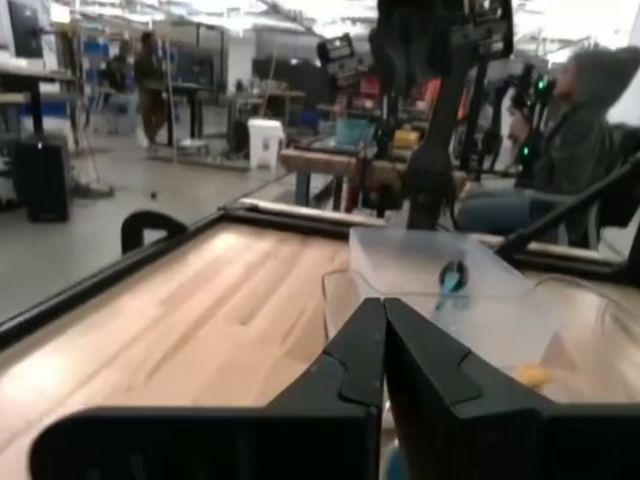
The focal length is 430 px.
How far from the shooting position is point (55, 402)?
34.9 cm

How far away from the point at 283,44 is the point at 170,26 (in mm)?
1306

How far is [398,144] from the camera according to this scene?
2069mm

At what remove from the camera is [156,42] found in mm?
5112

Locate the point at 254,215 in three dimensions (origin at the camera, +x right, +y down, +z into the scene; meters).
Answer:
(-0.125, -0.047, 0.836)

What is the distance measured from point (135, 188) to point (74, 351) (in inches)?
168.19

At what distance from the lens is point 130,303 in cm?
50.8

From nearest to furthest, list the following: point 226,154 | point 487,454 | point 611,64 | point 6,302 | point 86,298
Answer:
point 487,454, point 86,298, point 611,64, point 6,302, point 226,154

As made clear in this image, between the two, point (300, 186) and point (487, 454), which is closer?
point (487, 454)

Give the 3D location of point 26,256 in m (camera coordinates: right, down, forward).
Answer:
(-1.816, 0.104, 2.760)

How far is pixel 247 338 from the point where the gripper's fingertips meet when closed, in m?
0.370

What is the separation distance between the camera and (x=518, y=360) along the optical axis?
1.449 ft

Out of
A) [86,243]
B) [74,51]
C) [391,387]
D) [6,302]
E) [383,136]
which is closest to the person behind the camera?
[391,387]

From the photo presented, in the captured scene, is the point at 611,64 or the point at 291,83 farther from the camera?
the point at 291,83

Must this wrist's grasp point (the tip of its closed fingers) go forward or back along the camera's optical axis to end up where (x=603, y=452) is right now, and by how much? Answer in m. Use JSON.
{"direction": "back", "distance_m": 0.074}

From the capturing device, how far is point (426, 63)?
38.5cm

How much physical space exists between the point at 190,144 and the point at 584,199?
559.8cm

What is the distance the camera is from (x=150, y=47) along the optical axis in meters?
5.091

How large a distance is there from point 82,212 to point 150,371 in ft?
12.217

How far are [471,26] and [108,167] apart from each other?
540.3 centimetres

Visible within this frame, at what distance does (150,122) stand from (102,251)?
10.282ft

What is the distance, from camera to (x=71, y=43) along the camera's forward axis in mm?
4683

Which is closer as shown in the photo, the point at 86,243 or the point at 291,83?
the point at 86,243

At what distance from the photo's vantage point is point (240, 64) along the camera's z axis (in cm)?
532.0

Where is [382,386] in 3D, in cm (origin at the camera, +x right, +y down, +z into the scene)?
(1.0, 2.2, 6.6)

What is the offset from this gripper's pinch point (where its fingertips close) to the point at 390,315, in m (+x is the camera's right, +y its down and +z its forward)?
(-0.002, -0.004, -0.016)

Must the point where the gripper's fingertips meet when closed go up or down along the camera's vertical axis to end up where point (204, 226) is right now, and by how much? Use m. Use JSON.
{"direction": "up", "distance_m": 0.044}
